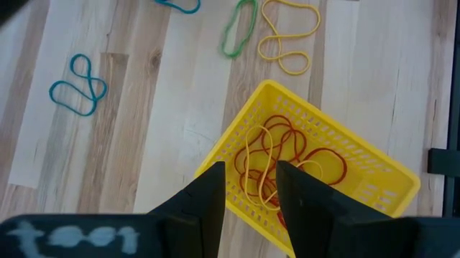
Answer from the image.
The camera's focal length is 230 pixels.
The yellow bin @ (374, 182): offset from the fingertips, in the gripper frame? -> right: 0.129m; down: 0.069m; forward: 0.099m
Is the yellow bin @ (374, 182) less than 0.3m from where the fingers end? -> yes
